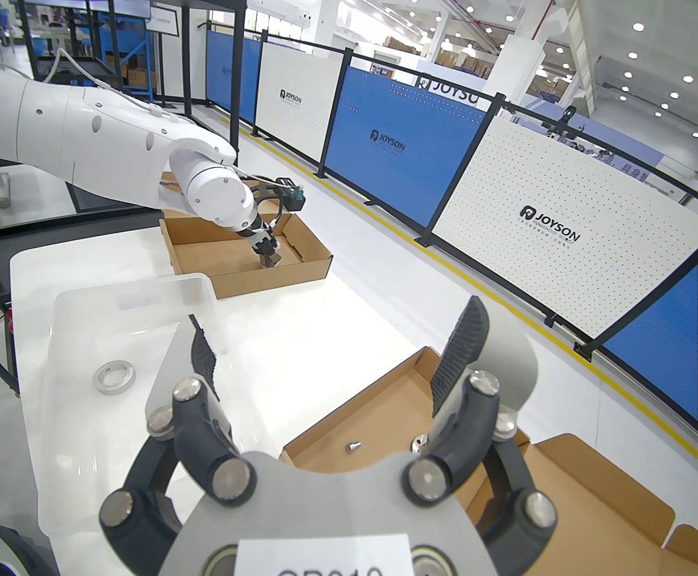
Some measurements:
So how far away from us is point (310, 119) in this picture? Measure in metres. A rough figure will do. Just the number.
2.3

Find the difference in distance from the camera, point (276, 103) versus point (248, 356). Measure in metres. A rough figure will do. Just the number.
2.1

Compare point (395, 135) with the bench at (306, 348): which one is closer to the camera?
bench at (306, 348)

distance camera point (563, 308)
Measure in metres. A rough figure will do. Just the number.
1.5

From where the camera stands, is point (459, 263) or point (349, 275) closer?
point (349, 275)

